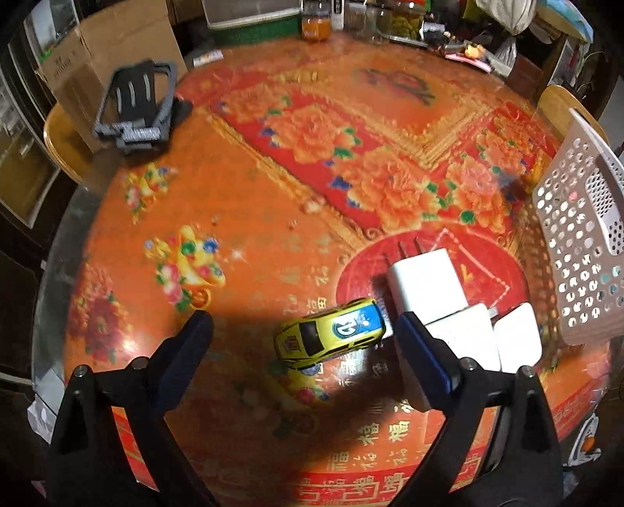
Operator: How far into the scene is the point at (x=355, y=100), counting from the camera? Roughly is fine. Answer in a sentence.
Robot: The range from the camera to the point at (x=355, y=100) is 0.28 meters.
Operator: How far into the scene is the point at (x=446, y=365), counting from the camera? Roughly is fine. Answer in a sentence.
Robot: The range from the camera to the point at (x=446, y=365) is 0.07 meters.
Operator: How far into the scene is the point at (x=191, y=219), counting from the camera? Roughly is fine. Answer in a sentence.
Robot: The range from the camera to the point at (x=191, y=219) is 0.21 meters.
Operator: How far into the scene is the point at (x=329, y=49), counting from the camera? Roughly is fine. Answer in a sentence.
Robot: The range from the camera to the point at (x=329, y=49) is 0.38 meters.
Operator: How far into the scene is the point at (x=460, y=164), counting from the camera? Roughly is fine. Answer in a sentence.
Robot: The range from the camera to the point at (x=460, y=164) is 0.23 meters.
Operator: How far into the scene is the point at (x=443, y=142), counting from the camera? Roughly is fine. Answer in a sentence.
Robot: The range from the camera to the point at (x=443, y=142) is 0.24 meters.
